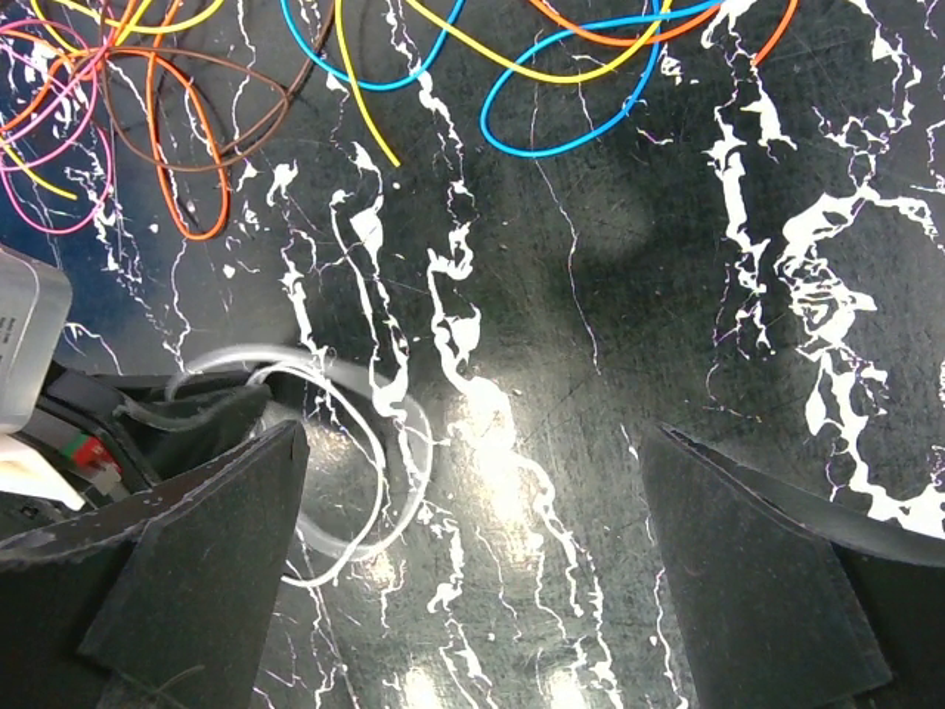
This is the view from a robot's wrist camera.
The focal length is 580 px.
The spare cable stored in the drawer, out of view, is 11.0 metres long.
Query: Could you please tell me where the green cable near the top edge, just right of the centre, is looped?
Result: That looped cable is blue, not green.
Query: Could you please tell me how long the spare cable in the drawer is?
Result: 11.0 metres.
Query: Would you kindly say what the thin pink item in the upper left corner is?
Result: It appears to be a loosely coiled pink wire or cable.
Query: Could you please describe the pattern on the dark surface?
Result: White, marble-like veins on black.
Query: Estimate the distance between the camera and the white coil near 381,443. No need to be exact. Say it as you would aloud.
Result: twenty-seven centimetres
